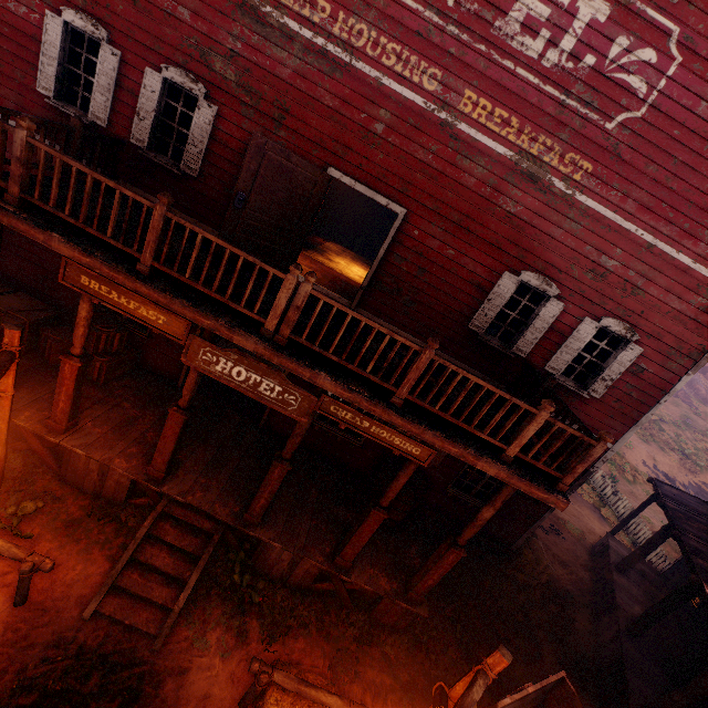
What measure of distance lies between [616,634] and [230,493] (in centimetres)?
1083

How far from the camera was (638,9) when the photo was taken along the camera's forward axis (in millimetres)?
5719

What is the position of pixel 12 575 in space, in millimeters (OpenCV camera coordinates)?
(-5189, 3373, 5383)

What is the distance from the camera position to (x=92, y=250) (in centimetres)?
475

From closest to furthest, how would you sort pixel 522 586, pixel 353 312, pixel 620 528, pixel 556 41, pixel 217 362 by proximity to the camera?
1. pixel 353 312
2. pixel 217 362
3. pixel 556 41
4. pixel 522 586
5. pixel 620 528

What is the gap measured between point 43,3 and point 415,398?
9876 millimetres

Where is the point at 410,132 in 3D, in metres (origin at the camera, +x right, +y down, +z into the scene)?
(1.07, -4.17, 6.66)

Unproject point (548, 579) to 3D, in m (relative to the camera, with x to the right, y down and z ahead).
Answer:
(6.18, 7.17, 11.27)

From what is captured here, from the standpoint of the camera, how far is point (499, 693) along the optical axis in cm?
729

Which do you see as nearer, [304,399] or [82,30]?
[304,399]

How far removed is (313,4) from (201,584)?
34.5 ft

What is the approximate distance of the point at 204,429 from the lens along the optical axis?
8312 millimetres

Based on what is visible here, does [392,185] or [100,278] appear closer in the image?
[100,278]

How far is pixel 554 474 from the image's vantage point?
17.6 feet

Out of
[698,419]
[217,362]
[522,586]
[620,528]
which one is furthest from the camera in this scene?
[698,419]

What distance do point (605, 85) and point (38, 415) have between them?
38.8ft

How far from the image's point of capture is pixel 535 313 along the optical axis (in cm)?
760

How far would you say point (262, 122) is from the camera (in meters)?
6.86

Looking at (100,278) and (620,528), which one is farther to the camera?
(620,528)

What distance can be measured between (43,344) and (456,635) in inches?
443

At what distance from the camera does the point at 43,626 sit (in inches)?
201

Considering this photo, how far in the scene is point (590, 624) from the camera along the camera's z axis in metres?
10.4

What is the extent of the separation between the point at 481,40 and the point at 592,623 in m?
14.9
